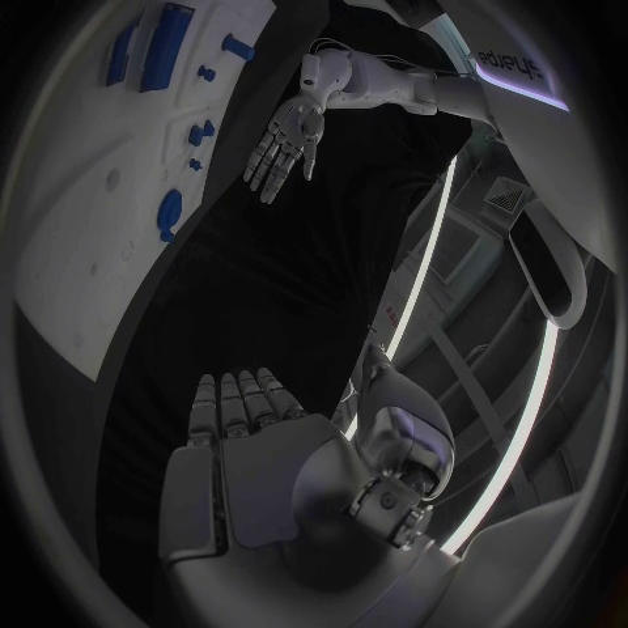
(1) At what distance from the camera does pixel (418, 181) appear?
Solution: 106.6 cm.
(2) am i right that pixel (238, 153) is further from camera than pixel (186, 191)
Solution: Yes.
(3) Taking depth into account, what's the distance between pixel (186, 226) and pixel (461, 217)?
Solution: 296.3 cm.
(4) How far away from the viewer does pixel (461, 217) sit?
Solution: 178.5 cm.
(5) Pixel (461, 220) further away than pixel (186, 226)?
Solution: Yes.
